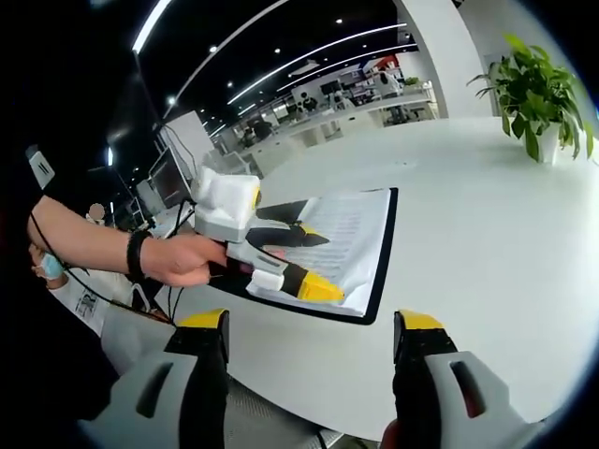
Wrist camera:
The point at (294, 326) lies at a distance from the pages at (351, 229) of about 19.6 cm.
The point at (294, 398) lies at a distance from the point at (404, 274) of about 21.1 cm.
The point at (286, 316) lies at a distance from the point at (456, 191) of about 39.3 cm.
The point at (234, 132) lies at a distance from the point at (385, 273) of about 532.9 cm.
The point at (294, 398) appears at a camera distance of 16.2 cm.
